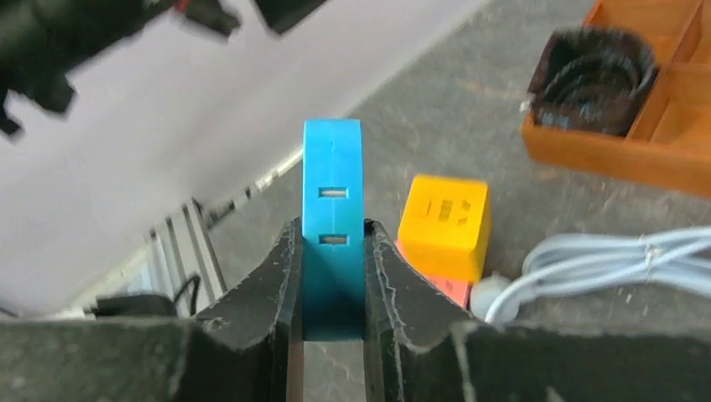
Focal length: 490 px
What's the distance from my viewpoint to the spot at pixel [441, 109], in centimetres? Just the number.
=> 57.3
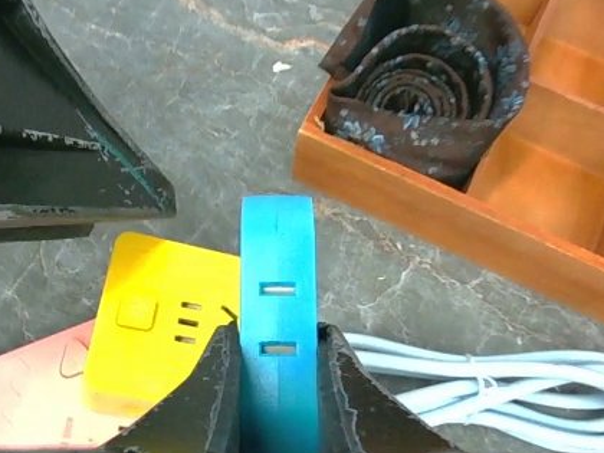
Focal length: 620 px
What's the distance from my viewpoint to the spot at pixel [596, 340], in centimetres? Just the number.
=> 32.7
